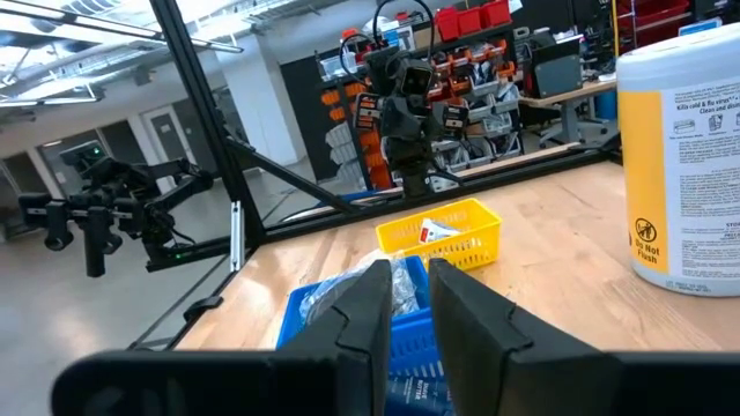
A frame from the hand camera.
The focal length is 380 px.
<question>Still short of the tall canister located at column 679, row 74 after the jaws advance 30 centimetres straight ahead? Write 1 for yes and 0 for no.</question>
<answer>0</answer>
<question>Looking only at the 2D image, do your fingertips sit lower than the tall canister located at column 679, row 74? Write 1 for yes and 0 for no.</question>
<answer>1</answer>
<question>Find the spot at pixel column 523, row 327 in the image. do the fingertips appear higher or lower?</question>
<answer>higher</answer>
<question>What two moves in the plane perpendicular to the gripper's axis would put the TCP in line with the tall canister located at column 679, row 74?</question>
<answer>0.216 metres to the right and 0.054 metres up</answer>
